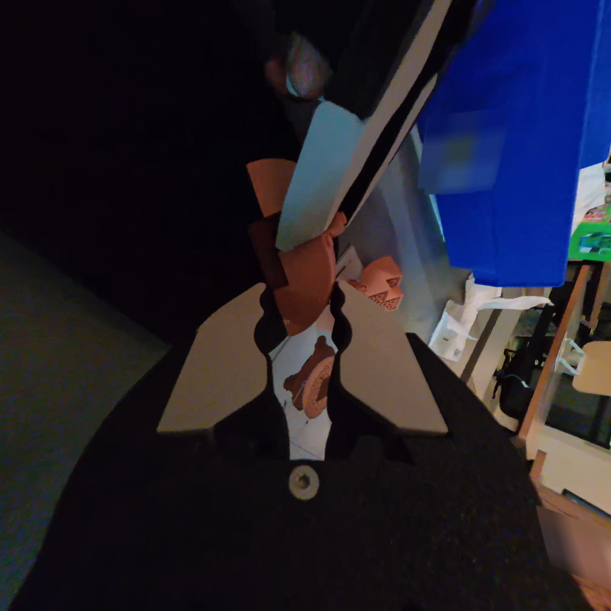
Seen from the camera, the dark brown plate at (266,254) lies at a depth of 12.2 cm.
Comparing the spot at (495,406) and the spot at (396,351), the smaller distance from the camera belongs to the spot at (396,351).
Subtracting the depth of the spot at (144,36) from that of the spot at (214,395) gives -2.3 cm.
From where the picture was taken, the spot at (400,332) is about 9.3 cm away.
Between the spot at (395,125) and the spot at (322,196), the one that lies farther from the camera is the spot at (395,125).
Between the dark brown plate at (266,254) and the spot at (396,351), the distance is 7.3 cm.
